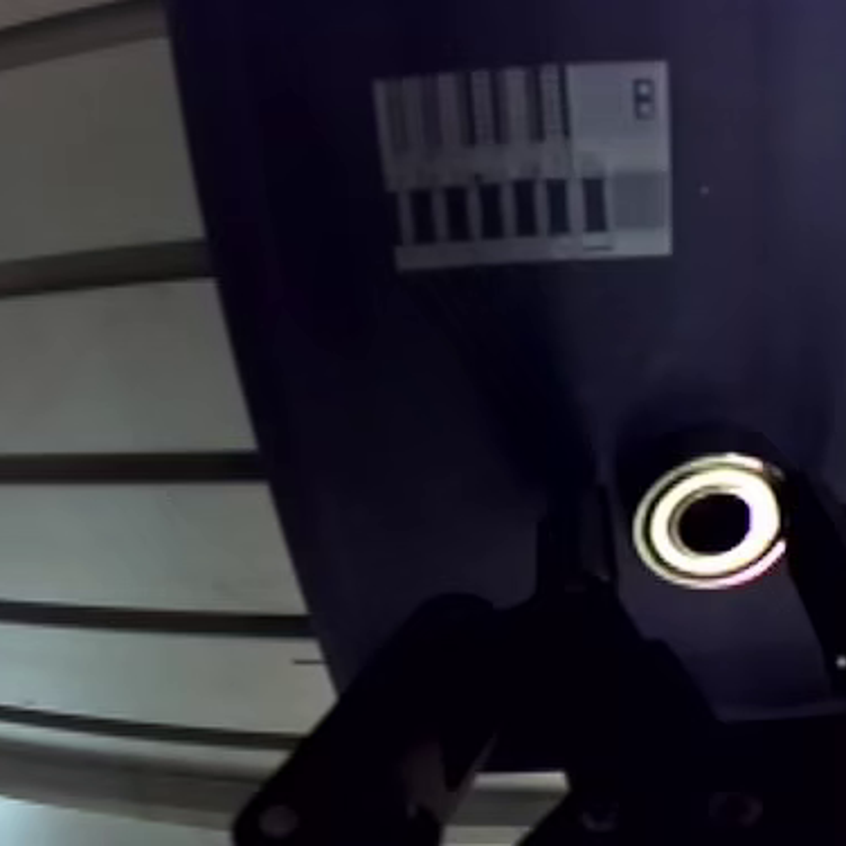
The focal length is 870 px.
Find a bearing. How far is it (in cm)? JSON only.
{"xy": [709, 520], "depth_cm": 17.9}
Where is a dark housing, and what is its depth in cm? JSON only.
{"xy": [415, 406], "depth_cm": 16.9}
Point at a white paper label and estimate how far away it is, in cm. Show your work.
Position in the image: (525, 165)
Edges: (380, 172), (670, 156)
Size in the image = sqrt((670 - 380)^2 + (172 - 156)^2) = 290 px
Physical size ≈ 5.1 cm
Distance = focal length * physical size / size in the image = 870 * 5.1 / 290 = 15.3 cm
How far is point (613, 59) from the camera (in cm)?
13.5
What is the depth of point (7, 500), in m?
0.191
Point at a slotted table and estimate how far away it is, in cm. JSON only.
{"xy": [32, 338], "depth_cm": 16.8}
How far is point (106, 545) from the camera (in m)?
0.199
